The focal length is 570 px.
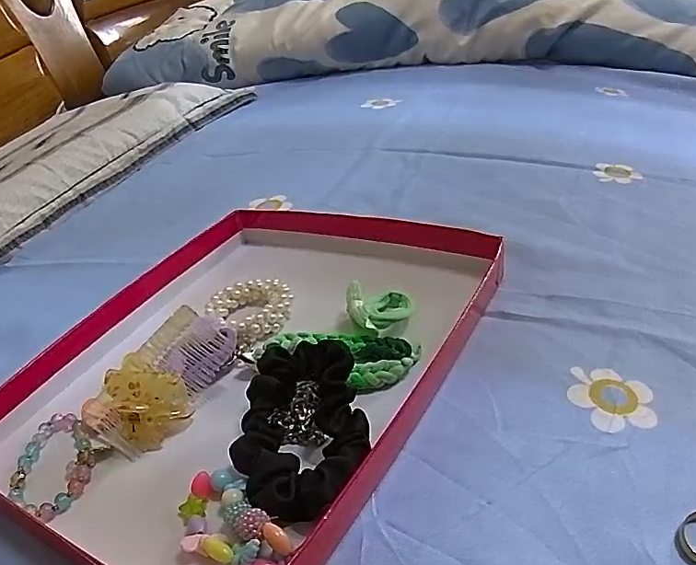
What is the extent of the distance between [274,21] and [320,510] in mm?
935

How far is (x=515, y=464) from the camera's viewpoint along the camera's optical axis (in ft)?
0.736

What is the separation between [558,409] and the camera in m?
0.250

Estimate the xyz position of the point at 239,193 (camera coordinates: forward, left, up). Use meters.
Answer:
(0.547, 0.102, 0.089)

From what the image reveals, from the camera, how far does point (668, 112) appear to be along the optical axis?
630 millimetres

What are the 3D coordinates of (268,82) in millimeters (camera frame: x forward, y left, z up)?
(973, 125, 365)

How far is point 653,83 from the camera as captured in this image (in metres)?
0.738

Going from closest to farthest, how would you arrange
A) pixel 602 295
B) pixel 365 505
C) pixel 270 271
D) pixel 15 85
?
pixel 365 505 → pixel 602 295 → pixel 270 271 → pixel 15 85

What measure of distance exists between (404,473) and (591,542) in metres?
0.084

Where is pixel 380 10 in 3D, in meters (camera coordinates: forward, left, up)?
(0.887, -0.074, 0.466)

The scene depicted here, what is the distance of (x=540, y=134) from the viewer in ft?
1.888

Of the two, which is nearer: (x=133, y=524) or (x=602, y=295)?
(x=133, y=524)

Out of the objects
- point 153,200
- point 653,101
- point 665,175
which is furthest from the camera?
point 653,101

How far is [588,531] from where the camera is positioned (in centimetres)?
19.0

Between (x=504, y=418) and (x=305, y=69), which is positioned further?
(x=305, y=69)

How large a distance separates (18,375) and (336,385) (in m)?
0.187

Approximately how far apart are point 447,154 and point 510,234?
0.177 m

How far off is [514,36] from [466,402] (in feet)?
2.529

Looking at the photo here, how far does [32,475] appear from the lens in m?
0.244

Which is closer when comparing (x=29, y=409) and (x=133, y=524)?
(x=133, y=524)

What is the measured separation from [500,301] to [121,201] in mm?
451

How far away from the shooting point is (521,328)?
0.308 metres

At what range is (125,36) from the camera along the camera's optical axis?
117.4 centimetres
